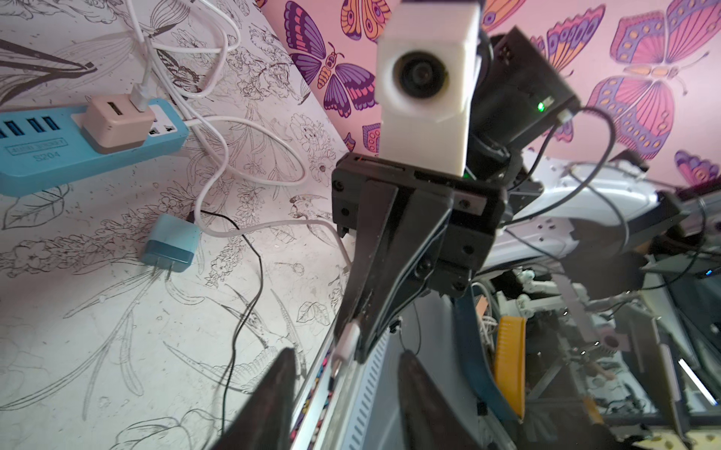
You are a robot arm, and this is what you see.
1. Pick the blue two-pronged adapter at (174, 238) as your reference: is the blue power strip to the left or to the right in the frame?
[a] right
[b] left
b
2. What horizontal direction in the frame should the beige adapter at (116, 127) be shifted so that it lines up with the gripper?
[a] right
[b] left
a
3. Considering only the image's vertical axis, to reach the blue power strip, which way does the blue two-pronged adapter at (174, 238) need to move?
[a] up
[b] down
a
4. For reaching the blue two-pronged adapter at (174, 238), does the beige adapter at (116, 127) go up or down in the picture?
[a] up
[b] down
b
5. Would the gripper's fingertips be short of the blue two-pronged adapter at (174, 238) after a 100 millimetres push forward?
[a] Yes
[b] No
a
